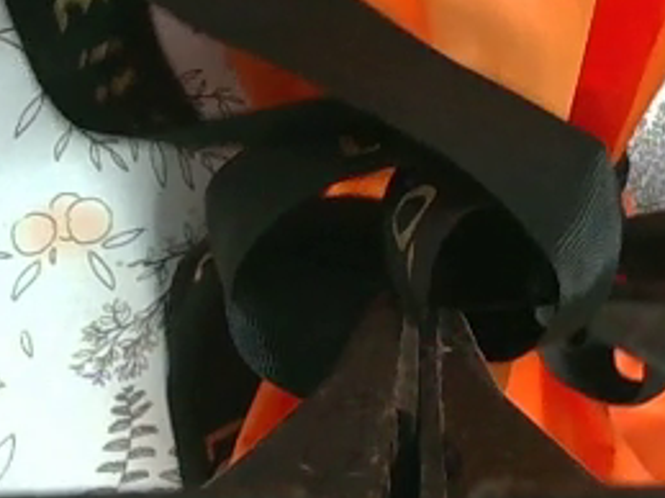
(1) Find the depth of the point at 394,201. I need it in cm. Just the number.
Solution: 14.6
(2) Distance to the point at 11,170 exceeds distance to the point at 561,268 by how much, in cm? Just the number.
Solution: 4.7
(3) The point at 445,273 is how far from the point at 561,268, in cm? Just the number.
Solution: 1.9
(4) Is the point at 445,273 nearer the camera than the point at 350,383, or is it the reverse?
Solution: point at 350,383
